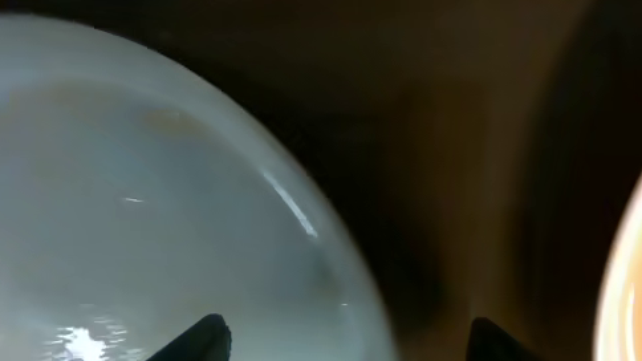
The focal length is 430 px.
Estimate the distance between the camera and point x=349, y=266. Roughly is fine. Use a full sentence.
From the viewpoint of this photo, point x=349, y=266 is 111 mm away.

Distance of point x=264, y=260 relative to point x=580, y=96? Roughly is fine. Use a full sentence.
Measured in 3D, the distance from point x=580, y=96 to point x=264, y=260 is 87 mm.

Is point x=580, y=96 less than 200 mm away from where the picture was taken? Answer yes or no.
yes

